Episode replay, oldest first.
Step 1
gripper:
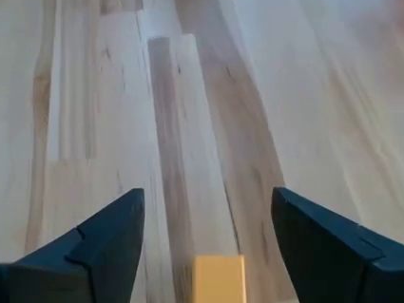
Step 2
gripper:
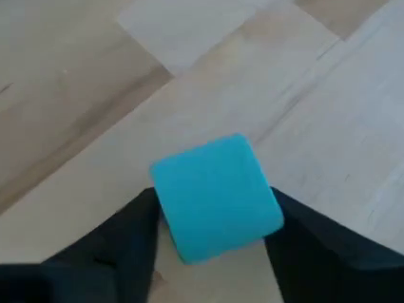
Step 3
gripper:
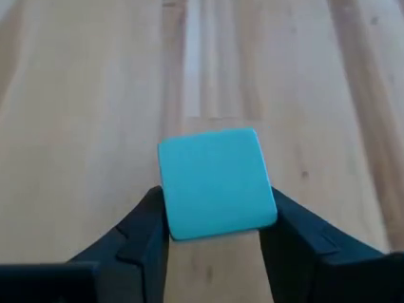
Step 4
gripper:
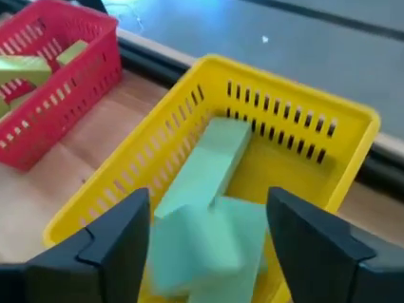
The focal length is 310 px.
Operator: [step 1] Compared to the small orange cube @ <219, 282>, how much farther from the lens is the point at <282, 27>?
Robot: 118 mm farther.
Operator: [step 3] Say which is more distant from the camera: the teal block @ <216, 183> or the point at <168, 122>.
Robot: The point at <168, 122> lies farther out.
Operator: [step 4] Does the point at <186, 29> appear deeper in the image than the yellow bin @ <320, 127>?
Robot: Yes.
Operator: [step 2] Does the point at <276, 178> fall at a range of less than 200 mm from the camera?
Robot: Yes.
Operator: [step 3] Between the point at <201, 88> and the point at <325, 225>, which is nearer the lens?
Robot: The point at <325, 225>, by the look of it.
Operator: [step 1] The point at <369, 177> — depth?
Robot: Estimated at 230 mm.
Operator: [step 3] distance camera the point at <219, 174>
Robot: It's roughly 83 mm from the lens.
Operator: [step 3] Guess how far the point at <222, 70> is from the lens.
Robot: Approximately 167 mm.
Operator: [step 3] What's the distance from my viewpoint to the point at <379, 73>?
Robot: Looks like 171 mm.
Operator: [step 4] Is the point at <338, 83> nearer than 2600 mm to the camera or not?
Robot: Yes.
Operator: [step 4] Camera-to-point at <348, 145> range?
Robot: Approximately 182 mm.
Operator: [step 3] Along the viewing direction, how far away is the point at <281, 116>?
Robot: Approximately 156 mm.
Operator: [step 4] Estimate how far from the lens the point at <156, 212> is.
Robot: Its depth is about 189 mm.
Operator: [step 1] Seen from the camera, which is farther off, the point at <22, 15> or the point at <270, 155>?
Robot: Probably the point at <22, 15>.
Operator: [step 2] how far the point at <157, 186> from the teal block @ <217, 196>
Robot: Around 17 mm.
